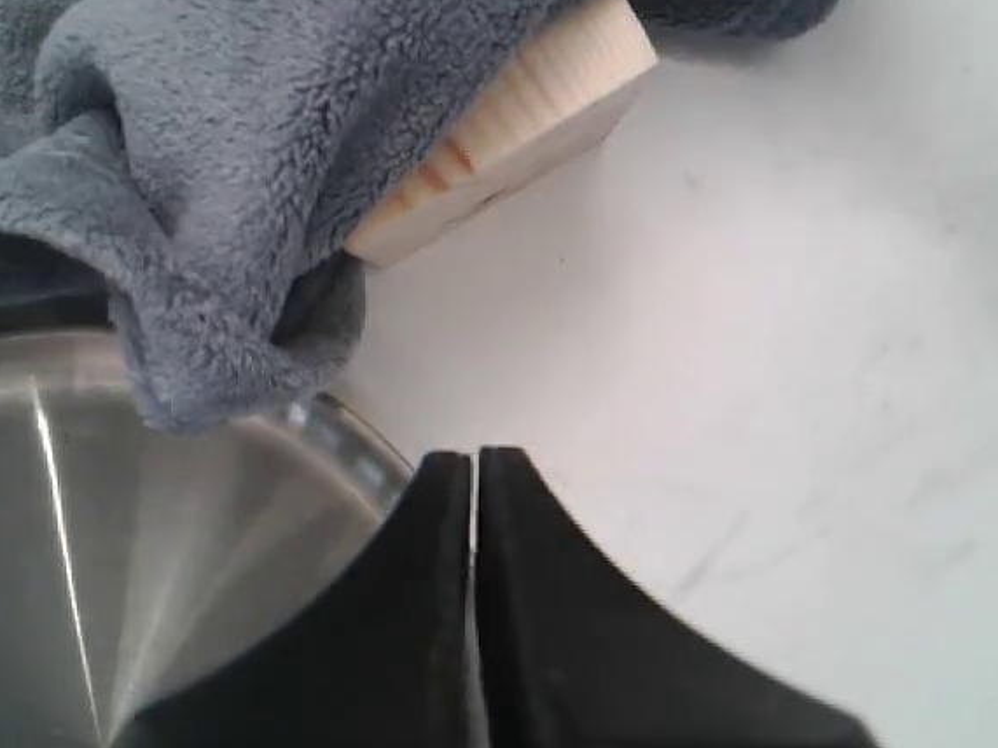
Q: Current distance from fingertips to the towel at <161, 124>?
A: 10.4 cm
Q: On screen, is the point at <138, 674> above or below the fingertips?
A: below
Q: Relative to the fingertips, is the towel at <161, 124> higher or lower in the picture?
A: higher
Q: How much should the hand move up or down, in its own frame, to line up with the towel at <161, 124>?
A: 4.8 cm up
